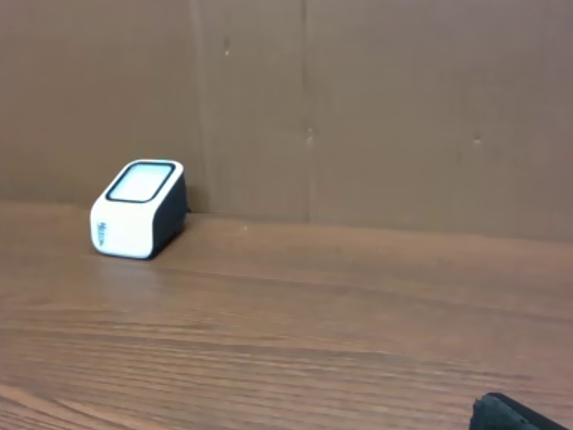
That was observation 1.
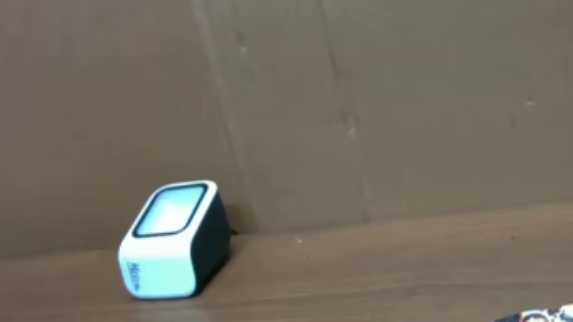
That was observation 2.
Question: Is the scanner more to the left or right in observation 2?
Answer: left

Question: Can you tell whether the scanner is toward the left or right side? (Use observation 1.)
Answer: left

